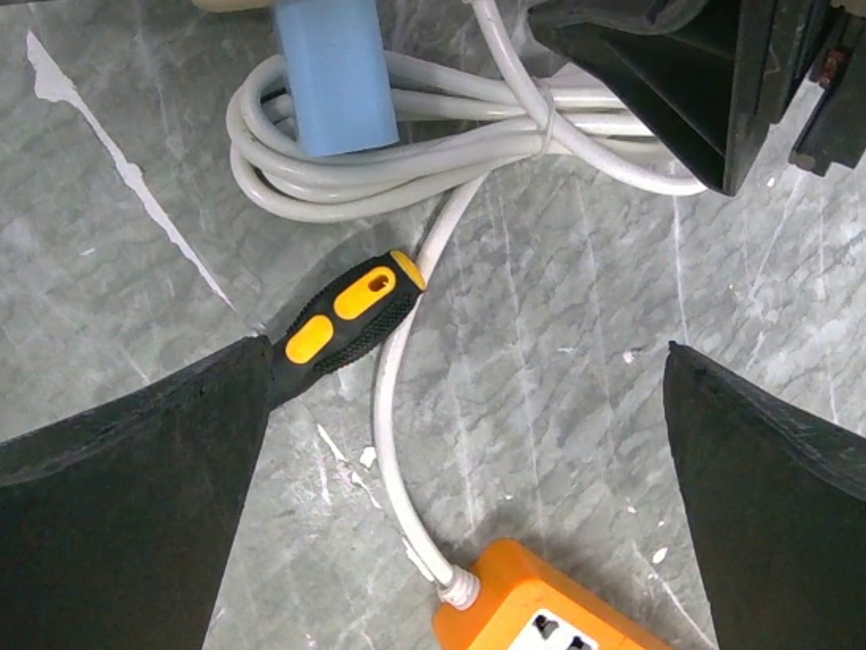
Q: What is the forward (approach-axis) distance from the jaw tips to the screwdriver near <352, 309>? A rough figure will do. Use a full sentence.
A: In the gripper's forward direction, the gap from the tips to the screwdriver near <352, 309> measures 2 in.
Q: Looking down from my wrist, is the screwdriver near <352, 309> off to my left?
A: Yep.
